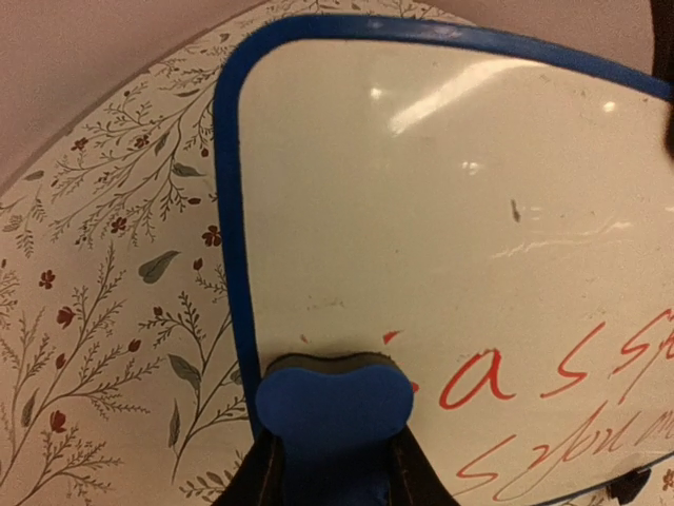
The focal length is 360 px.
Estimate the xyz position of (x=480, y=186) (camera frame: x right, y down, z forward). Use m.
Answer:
(0.034, -0.014, 0.078)

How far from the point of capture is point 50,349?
0.627 feet

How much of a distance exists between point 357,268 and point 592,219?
0.067 m

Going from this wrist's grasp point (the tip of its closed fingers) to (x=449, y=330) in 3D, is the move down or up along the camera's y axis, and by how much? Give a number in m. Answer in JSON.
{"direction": "up", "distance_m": 0.030}

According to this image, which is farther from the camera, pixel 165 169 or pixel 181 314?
pixel 165 169

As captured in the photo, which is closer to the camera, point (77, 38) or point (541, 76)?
point (541, 76)

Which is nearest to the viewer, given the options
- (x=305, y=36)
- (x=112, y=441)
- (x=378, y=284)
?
(x=305, y=36)

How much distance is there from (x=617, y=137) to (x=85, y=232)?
12.49 inches

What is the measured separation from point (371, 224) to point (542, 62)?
0.185 ft

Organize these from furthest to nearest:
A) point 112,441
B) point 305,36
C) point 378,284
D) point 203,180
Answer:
point 203,180 > point 112,441 > point 378,284 > point 305,36

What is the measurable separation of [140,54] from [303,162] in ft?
1.372

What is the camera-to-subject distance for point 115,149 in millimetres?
280

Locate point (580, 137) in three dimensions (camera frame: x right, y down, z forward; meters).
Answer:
(0.062, -0.028, 0.073)

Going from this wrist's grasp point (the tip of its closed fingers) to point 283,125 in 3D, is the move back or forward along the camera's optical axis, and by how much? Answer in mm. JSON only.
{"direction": "back", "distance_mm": 22}

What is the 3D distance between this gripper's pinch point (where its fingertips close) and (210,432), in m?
0.124

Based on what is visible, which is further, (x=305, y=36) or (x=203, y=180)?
(x=203, y=180)

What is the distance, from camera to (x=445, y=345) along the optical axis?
0.307 ft

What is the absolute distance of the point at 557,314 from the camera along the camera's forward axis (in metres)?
0.093

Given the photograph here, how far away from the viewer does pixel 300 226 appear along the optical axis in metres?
0.080

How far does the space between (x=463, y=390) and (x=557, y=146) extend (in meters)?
0.075

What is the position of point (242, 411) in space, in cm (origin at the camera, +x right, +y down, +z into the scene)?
(-5.2, 9.3, 18.8)

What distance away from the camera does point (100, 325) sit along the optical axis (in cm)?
20.4

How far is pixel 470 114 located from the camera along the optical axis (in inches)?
2.80

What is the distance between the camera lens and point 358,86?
0.069m

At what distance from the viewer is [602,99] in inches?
2.68

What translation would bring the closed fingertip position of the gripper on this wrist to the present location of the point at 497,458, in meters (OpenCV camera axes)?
(0.065, 0.032, 0.024)
